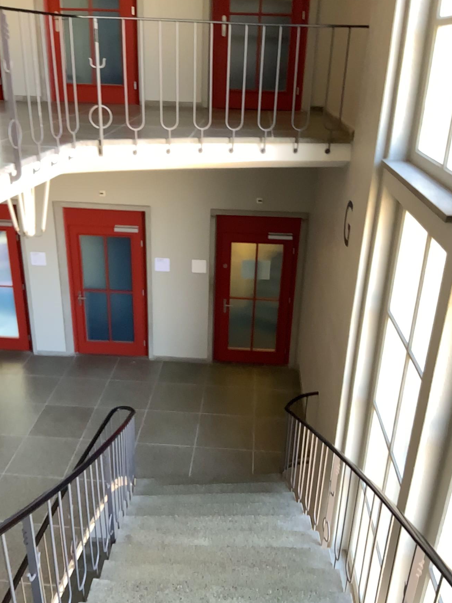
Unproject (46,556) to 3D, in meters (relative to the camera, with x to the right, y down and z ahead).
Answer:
(-0.85, 1.22, 2.69)

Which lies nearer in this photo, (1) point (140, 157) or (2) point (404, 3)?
(2) point (404, 3)

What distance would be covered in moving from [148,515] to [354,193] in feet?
10.7

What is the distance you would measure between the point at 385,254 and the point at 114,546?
2984 mm

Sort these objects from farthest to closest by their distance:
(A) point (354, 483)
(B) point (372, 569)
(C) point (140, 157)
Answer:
(C) point (140, 157)
(A) point (354, 483)
(B) point (372, 569)

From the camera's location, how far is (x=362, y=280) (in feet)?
15.3

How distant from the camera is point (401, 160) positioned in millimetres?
3920

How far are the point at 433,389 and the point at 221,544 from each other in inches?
86.3

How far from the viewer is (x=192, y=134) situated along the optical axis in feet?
15.8

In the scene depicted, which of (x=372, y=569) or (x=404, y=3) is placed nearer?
(x=372, y=569)

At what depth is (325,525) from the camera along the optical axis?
440cm

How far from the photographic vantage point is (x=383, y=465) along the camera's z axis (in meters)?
4.25

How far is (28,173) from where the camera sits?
12.5 feet

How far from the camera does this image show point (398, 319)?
4066mm

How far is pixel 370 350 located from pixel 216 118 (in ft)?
7.82

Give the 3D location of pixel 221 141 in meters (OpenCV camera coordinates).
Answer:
(-0.04, -1.41, 4.87)

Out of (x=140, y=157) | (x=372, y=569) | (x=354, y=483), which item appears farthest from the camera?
(x=140, y=157)

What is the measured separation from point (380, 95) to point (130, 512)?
384 cm

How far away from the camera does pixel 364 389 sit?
4723 millimetres

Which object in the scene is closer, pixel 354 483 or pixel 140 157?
pixel 354 483

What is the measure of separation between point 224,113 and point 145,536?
3494 millimetres

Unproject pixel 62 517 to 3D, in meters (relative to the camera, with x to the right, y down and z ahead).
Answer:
(-0.84, 1.11, 2.89)

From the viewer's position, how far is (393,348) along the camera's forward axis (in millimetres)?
4214
